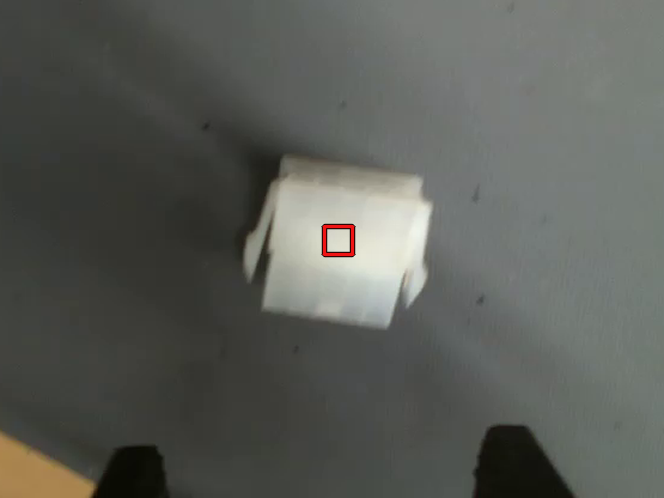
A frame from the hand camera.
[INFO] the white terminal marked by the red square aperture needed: 3 centimeters.
